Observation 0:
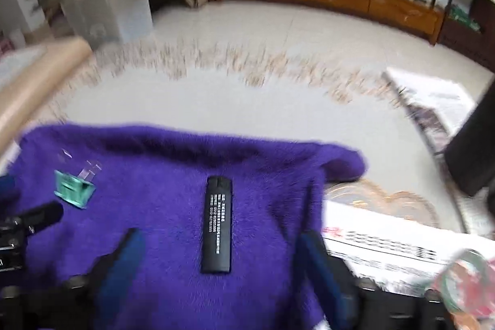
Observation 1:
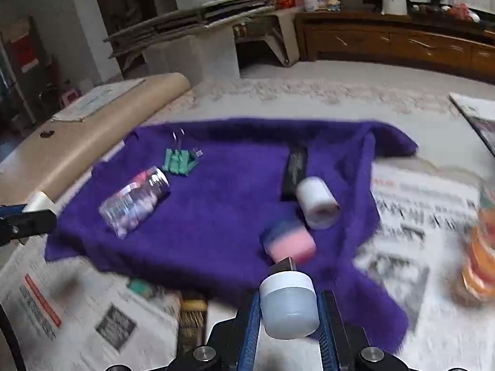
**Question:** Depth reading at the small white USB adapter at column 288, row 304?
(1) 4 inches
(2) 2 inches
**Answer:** 1

